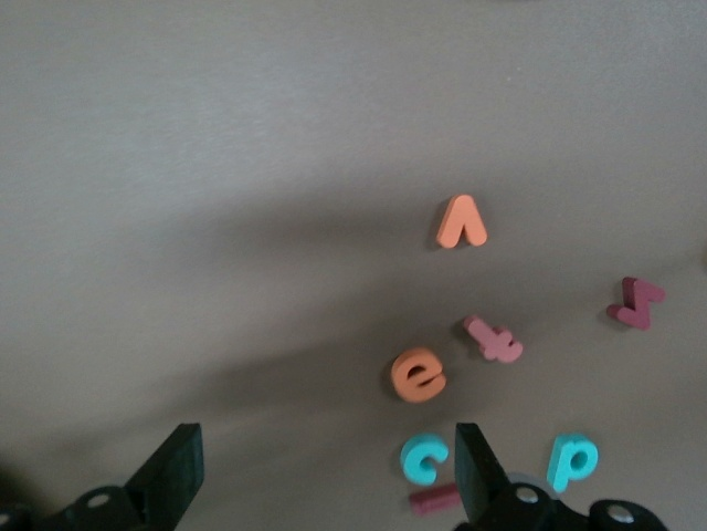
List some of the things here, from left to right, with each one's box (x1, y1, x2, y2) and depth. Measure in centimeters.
1. blue letter c: [400, 434, 450, 486], 22.3 cm
2. blue letter p: [547, 434, 599, 493], 24.7 cm

